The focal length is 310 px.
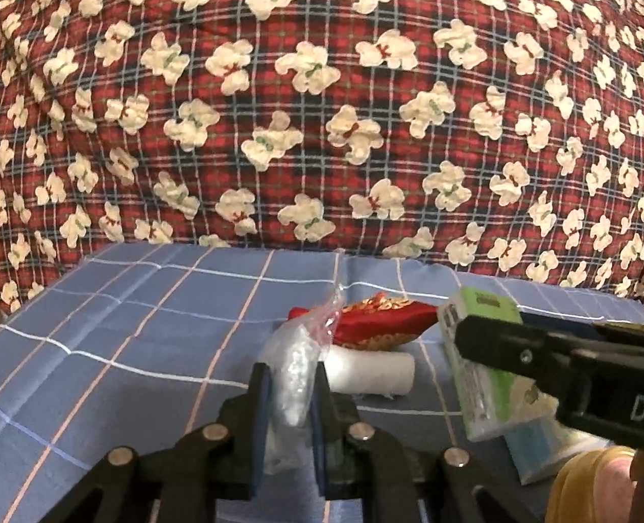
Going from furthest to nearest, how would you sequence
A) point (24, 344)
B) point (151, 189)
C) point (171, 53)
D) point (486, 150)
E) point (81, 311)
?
point (151, 189)
point (486, 150)
point (171, 53)
point (81, 311)
point (24, 344)

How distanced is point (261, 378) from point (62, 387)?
19.4 centimetres

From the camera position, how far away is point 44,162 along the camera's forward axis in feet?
1.254

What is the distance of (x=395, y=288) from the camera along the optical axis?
0.374 meters

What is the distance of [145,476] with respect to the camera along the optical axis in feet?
0.178

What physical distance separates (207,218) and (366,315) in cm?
31.0

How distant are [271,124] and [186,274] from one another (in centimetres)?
21.5

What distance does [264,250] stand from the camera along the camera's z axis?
43.8cm

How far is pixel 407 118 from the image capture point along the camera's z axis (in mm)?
354

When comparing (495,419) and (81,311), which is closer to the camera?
(495,419)

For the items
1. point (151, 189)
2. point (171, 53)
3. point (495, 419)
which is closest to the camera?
point (495, 419)

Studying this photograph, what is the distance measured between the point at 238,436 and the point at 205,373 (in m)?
0.154

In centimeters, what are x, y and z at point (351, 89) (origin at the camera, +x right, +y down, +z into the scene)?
(4.1, -21.0, 33.7)

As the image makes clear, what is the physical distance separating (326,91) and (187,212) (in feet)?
0.850

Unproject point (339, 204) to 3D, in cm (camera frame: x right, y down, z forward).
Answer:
(2.4, -7.5, 40.9)

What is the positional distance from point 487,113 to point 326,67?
22.2cm

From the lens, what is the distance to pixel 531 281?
0.461 m

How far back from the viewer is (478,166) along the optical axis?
1.262 feet

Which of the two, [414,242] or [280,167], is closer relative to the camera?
[280,167]

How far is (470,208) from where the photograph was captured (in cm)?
41.4

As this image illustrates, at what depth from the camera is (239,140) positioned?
1.201 feet

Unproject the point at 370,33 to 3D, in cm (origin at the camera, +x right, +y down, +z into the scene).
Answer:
(6.8, -28.4, 30.6)

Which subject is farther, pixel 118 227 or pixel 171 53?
pixel 118 227
